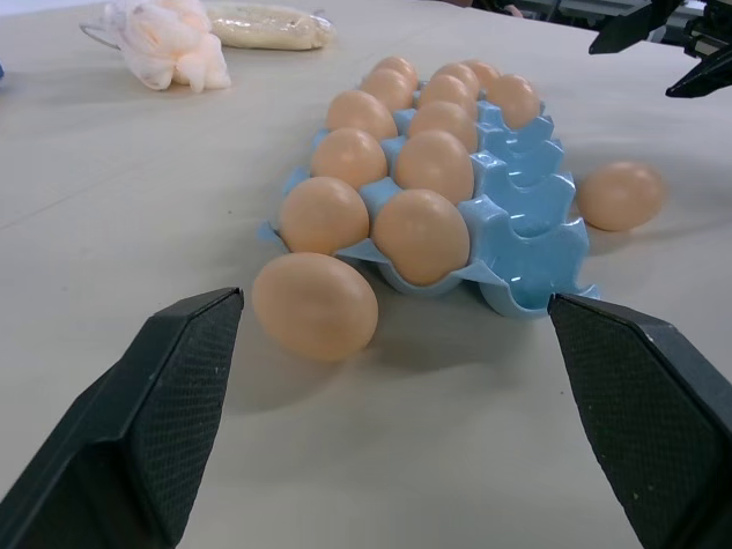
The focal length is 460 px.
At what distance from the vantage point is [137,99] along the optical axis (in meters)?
0.363

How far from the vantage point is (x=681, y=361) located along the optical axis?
0.066 metres

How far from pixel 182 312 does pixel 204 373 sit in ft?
0.037

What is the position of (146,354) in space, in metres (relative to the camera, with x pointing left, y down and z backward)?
(0.033, 0.012, -0.067)

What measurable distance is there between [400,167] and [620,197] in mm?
122

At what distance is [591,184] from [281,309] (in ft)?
0.630

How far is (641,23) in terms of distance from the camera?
13.01 inches

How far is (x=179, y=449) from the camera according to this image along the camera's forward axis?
69mm

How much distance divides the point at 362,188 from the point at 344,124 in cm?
6.6

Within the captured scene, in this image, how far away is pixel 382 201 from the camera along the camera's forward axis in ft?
0.634

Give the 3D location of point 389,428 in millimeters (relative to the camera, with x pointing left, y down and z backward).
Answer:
(-8, 51, -152)

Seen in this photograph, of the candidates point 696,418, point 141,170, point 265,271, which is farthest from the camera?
point 141,170

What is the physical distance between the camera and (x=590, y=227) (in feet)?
0.862

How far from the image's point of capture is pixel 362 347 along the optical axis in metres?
0.167

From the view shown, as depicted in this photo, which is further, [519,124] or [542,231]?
[519,124]

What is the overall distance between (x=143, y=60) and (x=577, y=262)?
355mm

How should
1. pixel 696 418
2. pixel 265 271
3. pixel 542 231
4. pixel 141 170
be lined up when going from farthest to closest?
1. pixel 141 170
2. pixel 542 231
3. pixel 265 271
4. pixel 696 418

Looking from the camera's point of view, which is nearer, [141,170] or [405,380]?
[405,380]

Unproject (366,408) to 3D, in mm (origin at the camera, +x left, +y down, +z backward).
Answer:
(0, 47, -157)

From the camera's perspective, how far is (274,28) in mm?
485

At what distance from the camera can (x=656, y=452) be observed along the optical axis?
6.7cm

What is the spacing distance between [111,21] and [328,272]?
31.5cm

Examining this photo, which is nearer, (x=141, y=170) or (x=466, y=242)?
(x=466, y=242)
